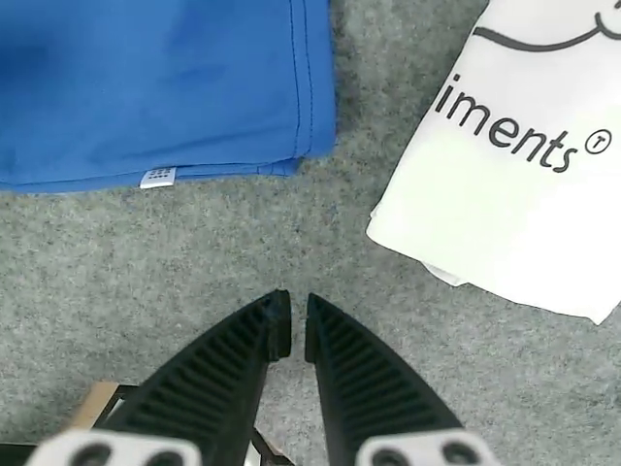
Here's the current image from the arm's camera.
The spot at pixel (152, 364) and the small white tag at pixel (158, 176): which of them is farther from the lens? The spot at pixel (152, 364)
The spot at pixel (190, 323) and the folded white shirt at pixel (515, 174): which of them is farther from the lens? The spot at pixel (190, 323)
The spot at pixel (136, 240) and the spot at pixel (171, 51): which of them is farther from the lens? The spot at pixel (136, 240)
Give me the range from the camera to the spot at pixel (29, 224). 230 millimetres
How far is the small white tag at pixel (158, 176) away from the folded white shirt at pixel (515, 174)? 168 millimetres
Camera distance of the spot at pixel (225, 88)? 202 millimetres
